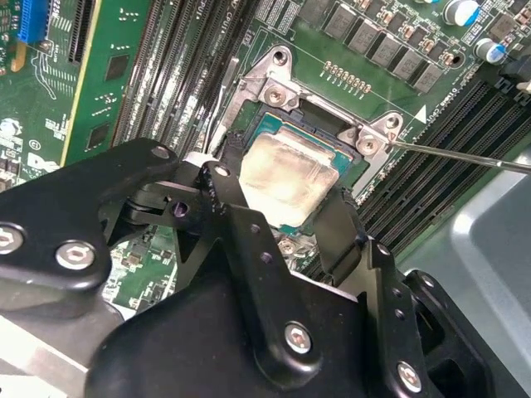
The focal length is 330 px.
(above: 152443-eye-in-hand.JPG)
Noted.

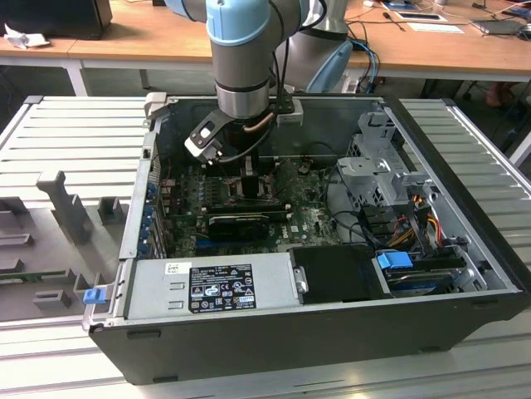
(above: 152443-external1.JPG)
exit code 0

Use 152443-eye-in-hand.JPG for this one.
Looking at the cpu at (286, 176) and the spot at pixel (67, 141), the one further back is the cpu at (286, 176).
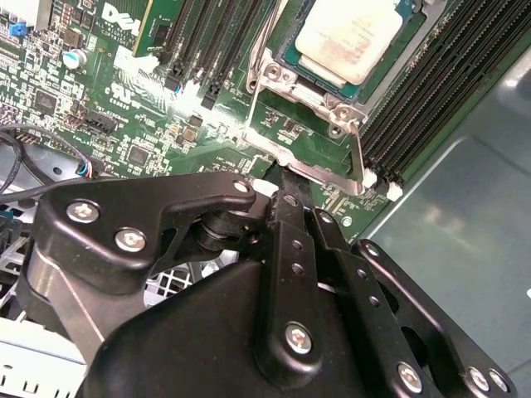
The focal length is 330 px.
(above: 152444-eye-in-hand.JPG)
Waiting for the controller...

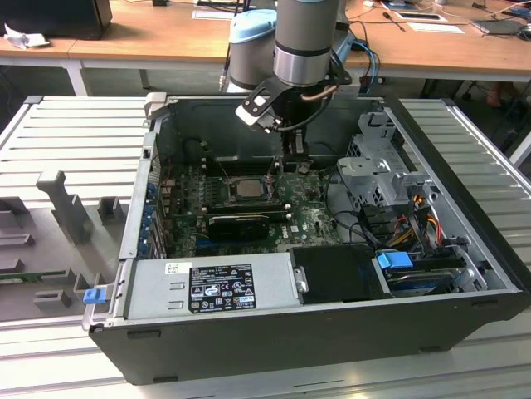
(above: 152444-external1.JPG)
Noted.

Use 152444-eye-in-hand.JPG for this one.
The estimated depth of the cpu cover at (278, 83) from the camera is 7.1 in.
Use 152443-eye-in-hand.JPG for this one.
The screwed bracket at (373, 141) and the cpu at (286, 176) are 1.6 in apart.
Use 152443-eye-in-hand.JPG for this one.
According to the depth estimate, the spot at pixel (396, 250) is 7.3 in from the camera.
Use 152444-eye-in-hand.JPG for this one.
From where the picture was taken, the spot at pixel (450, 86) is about 7.1 in away.
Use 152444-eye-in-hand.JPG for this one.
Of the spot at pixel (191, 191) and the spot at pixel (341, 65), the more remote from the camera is the spot at pixel (341, 65).
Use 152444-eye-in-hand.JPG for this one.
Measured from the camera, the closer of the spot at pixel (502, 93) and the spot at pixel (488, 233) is the spot at pixel (488, 233).
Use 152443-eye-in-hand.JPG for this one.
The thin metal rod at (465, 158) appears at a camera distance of 4.2 in.
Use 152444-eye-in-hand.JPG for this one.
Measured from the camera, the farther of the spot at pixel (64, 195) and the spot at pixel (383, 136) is the spot at pixel (383, 136).
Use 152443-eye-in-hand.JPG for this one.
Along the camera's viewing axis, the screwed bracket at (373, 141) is 5.6 in out.
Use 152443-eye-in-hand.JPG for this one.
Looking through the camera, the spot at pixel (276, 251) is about 3.3 in away.
